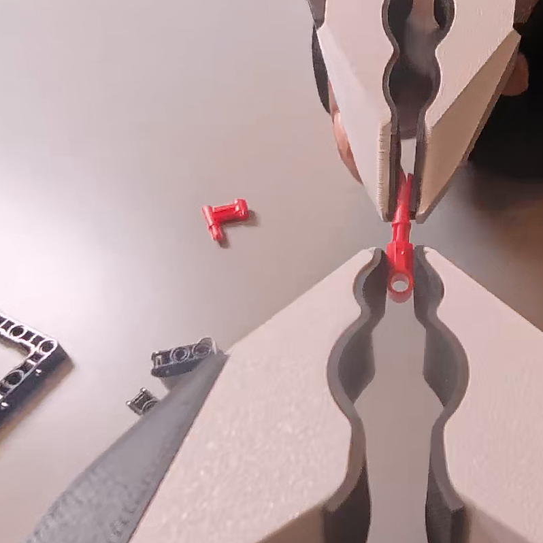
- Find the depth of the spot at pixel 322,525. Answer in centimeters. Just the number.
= 6.7
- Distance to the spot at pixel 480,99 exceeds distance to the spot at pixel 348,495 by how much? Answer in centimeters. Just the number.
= 8.2
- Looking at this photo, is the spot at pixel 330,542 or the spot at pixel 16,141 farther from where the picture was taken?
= spot at pixel 16,141
